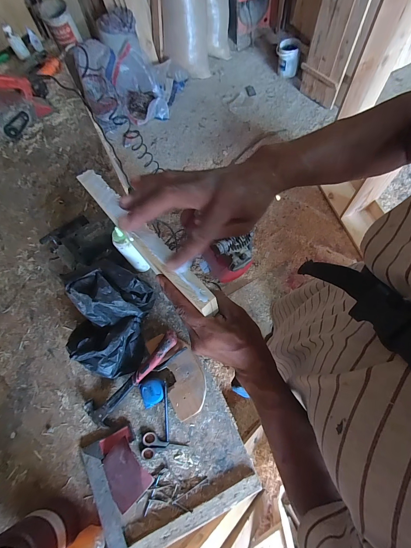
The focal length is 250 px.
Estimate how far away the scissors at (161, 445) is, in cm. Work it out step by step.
Edges: (141, 456), (188, 443)
Physical span across the view ≈ 11.5 cm
Span in the image = √((188 - 141)² + (456 - 443)²) = 49 px
Distance = focal length × physical span / span in the image = 250 × 11.5 / 49 = 58.7 cm
